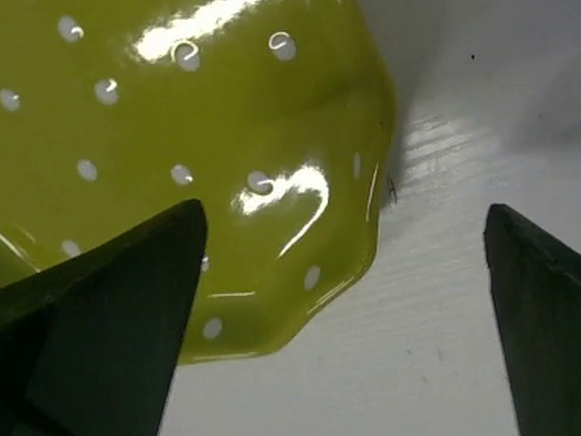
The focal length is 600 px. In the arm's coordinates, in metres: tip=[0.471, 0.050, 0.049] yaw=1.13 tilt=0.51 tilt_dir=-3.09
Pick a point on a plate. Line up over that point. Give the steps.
Plate: at (125, 38)
Spot straight below the gripper: (359, 189)
Error right in the image ≈ -0.066 m
Error up in the image ≈ 0.037 m
Image right, in the arm's axes = (cos(yaw), sin(yaw)) = (cos(1.13), sin(1.13)) = (0.427, 0.904)
Image up, in the arm's axes = (-sin(yaw), cos(yaw)) = (-0.904, 0.427)
Move = error right × image right + error up × image up = -0.066 × (0.427, 0.904) + 0.037 × (-0.904, 0.427) = (-0.062, -0.044) m
Goal = tip + move = (0.471, 0.050) + (-0.062, -0.044) = (0.409, 0.006) m
Length of the move = √((-0.062)² + (-0.044)²) = 0.076 m
Lined up to begin with (within 0.02 m)? 0.076 ≥ 0.02, so no
